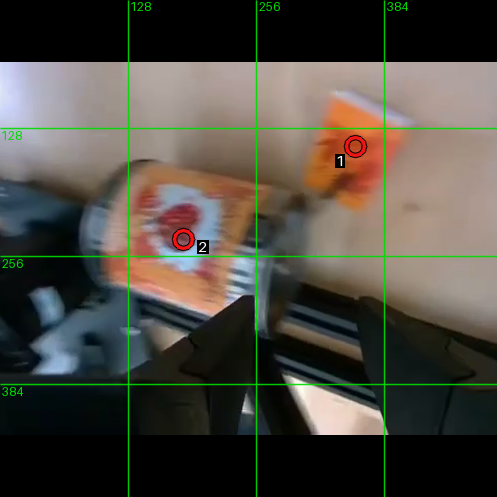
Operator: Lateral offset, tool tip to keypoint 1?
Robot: 29 mm to the right
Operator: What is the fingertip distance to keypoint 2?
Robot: approx. 66 mm
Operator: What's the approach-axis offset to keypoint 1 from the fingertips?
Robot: approx. 73 mm
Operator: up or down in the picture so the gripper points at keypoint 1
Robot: up
